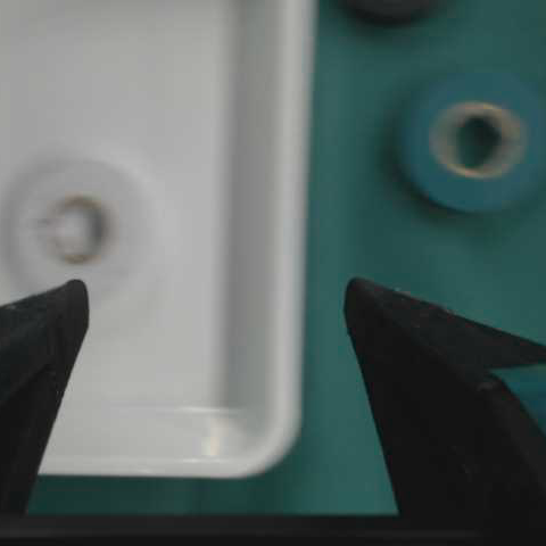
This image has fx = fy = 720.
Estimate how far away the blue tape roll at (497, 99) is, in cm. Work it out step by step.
Physical span ≈ 7.1 cm
Edges: (471, 74), (478, 210)
Span in the image = sqrt((478 - 471)^2 + (210 - 74)^2) = 136 px
Depth = focal length * physical span / span in the image = 720 * 7.1 / 136 = 37.6 cm
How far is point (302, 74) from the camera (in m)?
0.357
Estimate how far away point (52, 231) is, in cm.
38.8
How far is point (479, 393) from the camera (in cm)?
9.5
